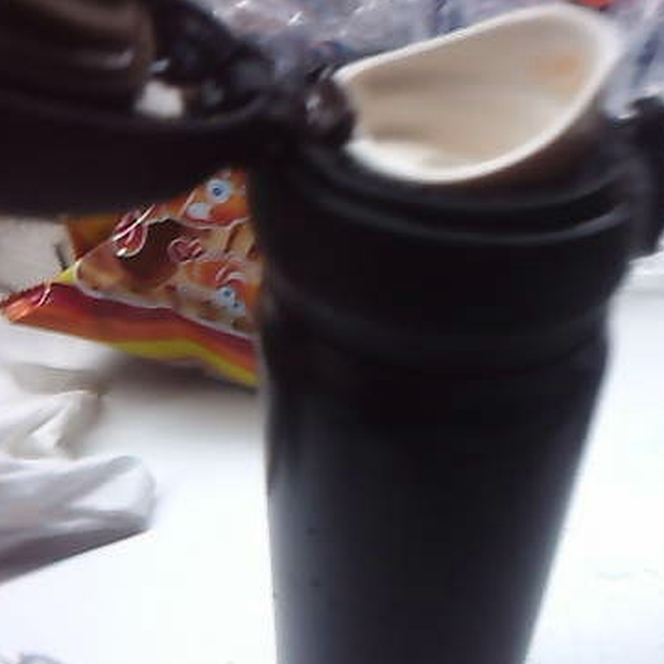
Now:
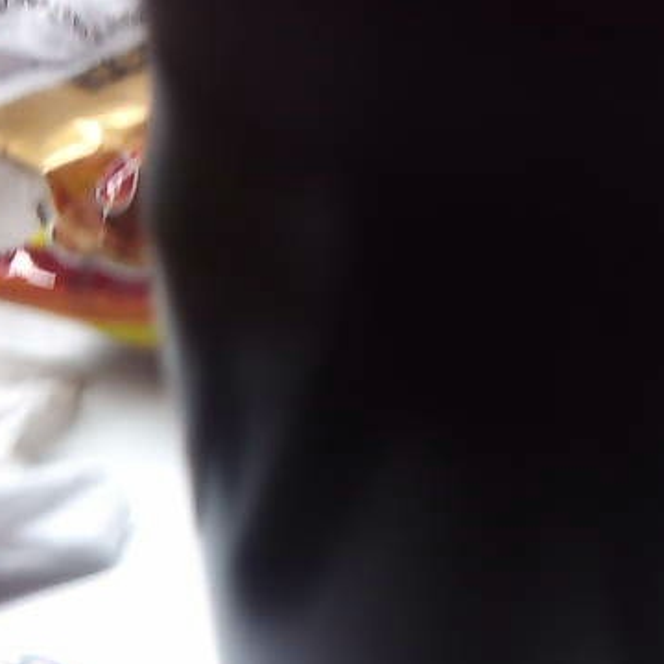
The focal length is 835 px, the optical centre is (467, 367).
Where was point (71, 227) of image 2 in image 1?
[93, 269]
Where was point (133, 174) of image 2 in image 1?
[143, 227]
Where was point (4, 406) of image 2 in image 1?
[48, 410]
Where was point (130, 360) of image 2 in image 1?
[142, 371]
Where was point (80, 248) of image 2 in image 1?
[102, 285]
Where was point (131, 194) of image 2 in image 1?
[142, 243]
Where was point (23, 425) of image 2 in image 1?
[64, 424]
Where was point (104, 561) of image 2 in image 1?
[137, 527]
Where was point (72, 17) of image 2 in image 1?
hidden
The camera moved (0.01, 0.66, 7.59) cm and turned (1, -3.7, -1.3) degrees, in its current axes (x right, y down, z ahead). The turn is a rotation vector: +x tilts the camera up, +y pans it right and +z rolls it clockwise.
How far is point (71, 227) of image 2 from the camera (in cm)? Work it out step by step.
Same point in image 1: (93, 269)
Lens distortion: small
With the camera's turn undone = (93, 269) rotated by (-1, 3.7, 1.3) degrees = (159, 278)
Parallax in x = 159 − 71 = 88 px
Pixels from centre = 159 − 467 = -308 px
Depth = (focal length × move right − pixels from centre × move ahead) ÷ parallax = (835 × 0.01 − (-308) × 7.59) ÷ 88 = (8.35 − (-2337.72)) ÷ 88 = 2346.07 ÷ 88 = 26.7 cm
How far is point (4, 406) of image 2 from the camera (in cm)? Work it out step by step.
Same point in image 1: (48, 410)
Lens distortion: small
With the camera's turn undone = (48, 410) rotated by (-1, 3.7, 1.3) degrees = (112, 414)
Parallax in x = 112 − 4 = 108 px
Pixels from centre = 112 − 467 = -355 px
Depth = (focal length × move right − pixels from centre × move ahead) ÷ parallax = (835 × 0.01 − (-355) × 7.59) ÷ 108 = (8.35 − (-2694.45)) ÷ 108 = 2702.8 ÷ 108 = 25.0 cm
